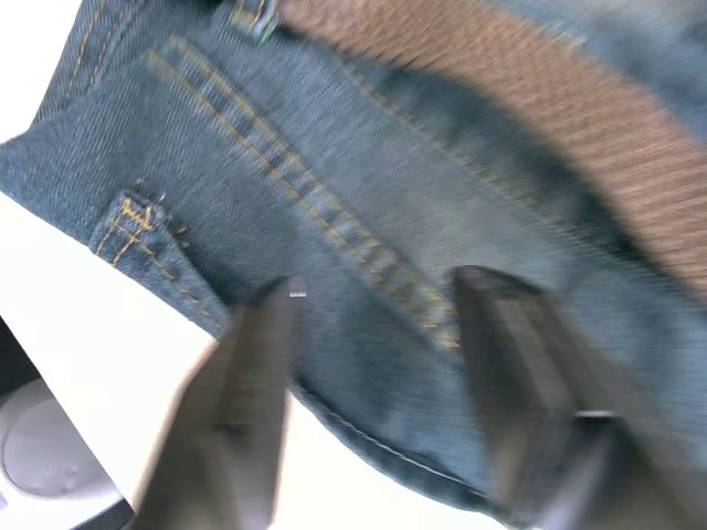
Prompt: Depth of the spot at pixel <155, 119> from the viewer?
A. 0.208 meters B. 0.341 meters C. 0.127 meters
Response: C.

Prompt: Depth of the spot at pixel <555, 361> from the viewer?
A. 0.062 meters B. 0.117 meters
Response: A.

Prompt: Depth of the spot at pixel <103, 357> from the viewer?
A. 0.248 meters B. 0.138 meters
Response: B.

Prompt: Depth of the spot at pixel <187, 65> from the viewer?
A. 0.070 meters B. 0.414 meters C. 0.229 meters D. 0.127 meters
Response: D.

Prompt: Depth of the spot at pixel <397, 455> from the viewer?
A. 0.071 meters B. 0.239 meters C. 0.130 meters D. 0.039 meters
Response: C.

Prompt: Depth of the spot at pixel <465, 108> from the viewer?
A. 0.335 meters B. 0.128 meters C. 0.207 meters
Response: B.

